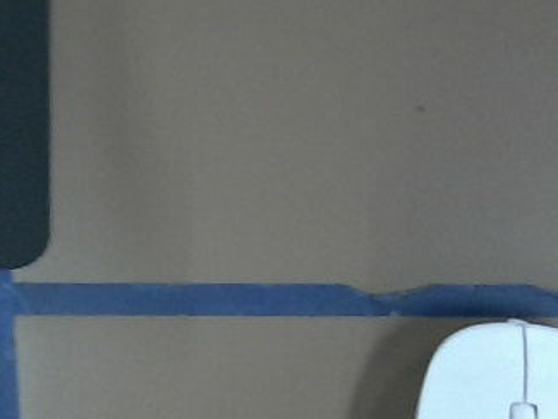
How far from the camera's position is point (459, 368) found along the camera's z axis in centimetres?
21.6

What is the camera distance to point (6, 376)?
0.235 metres

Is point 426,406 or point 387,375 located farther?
point 387,375

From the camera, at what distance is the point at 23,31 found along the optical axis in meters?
0.218

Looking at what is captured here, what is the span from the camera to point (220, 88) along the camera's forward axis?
22.2cm

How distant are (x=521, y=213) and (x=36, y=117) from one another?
13.9 centimetres

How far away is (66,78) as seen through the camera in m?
0.220

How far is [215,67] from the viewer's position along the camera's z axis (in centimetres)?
22.1

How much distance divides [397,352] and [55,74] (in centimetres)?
12.6

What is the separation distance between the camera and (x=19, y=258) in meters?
0.229

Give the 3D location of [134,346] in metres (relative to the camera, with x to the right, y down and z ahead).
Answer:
(-0.043, 0.041, 0.234)

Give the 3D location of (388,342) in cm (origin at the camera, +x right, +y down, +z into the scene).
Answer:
(3.2, 3.9, 23.5)

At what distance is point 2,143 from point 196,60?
0.059 meters

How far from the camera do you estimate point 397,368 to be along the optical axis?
23.7 cm

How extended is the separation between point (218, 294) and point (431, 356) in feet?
0.215

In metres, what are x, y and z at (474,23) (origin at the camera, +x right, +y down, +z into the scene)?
(0.052, -0.050, 0.220)

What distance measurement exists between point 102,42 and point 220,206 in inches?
2.18

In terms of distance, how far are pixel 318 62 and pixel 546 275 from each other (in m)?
0.090

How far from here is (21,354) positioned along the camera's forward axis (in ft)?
0.768
